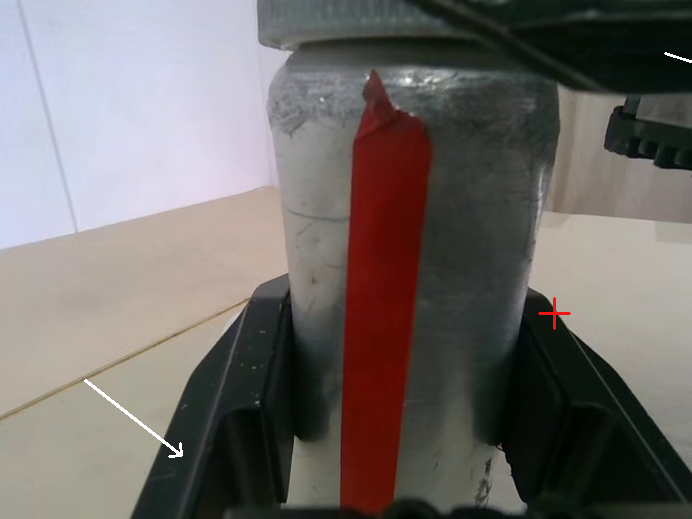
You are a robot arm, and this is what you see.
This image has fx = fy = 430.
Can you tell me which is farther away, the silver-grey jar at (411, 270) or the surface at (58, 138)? The surface at (58, 138).
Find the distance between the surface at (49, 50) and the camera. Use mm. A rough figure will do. 544mm.
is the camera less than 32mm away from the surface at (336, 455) No.
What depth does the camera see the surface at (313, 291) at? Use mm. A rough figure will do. 65mm.
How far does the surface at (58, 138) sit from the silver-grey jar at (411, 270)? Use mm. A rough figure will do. 665mm.
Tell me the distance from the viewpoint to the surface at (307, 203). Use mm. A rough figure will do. 62mm.
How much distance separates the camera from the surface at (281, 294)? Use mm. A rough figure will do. 78mm.
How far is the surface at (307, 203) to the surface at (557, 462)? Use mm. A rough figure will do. 53mm.
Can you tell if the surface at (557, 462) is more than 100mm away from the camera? No.
